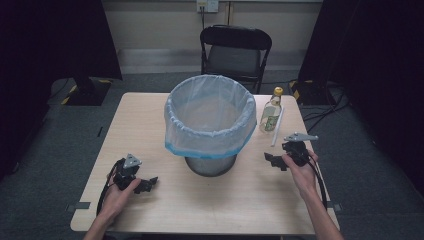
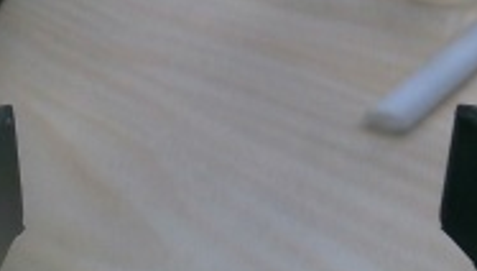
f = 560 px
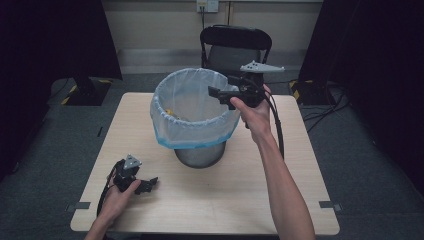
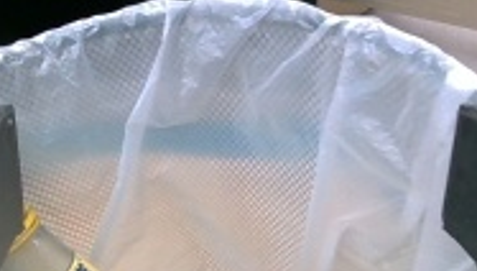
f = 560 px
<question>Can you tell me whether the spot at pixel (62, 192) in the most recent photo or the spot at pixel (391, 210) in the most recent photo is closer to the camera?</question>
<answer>It's the spot at pixel (391, 210) in the most recent photo.</answer>
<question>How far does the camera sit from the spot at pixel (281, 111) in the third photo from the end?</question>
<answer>It's roughly 19.0cm from the lens.</answer>
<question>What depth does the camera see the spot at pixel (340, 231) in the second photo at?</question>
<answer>It's roughly 17.1cm from the lens.</answer>
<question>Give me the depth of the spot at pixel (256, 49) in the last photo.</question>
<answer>25.0cm from the camera.</answer>
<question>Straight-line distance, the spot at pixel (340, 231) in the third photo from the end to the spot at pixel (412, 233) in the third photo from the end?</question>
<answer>I get 2.1cm.</answer>
